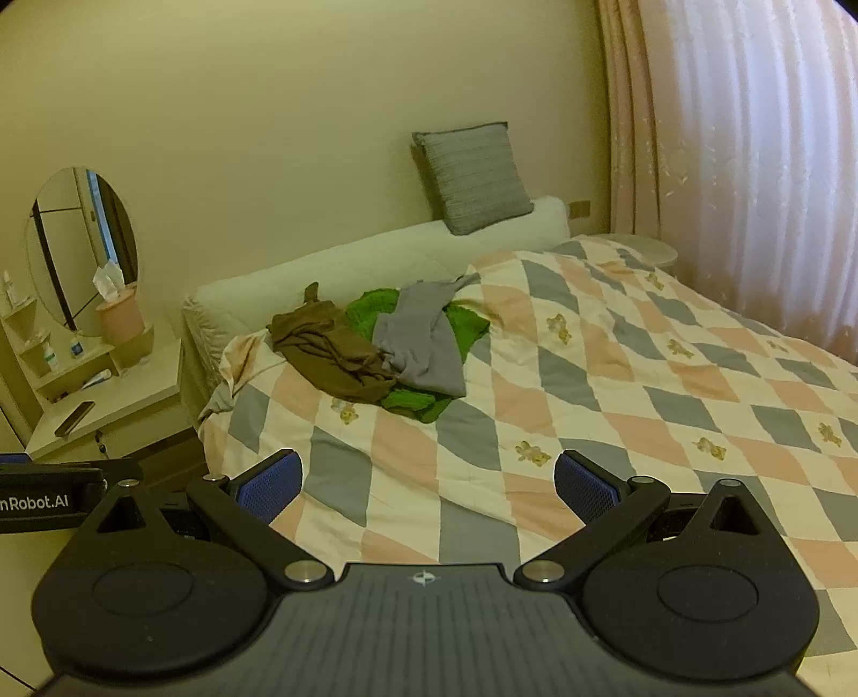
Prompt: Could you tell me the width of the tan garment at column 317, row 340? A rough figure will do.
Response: 143 mm or so.

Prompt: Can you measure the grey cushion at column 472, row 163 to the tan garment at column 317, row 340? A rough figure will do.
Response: The distance is about 868 mm.

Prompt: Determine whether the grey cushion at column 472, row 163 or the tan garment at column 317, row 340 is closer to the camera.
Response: The tan garment, I think.

